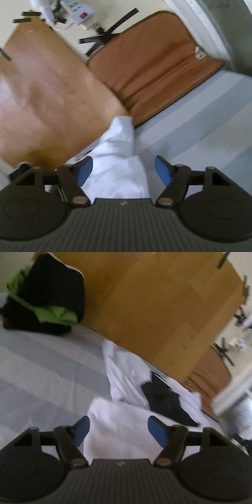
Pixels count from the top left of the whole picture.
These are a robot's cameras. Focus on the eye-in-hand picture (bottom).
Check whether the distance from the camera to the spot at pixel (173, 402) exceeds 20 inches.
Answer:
Nope
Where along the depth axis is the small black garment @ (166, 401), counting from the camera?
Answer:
Approx. 12.7 inches
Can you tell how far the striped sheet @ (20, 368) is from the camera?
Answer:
Approx. 6.7 inches
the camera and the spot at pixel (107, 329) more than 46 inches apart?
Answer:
Nope
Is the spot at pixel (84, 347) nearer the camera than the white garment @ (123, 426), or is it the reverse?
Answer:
The white garment @ (123, 426)
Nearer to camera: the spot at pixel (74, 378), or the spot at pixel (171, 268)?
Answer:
The spot at pixel (74, 378)
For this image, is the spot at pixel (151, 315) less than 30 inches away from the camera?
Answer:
Yep
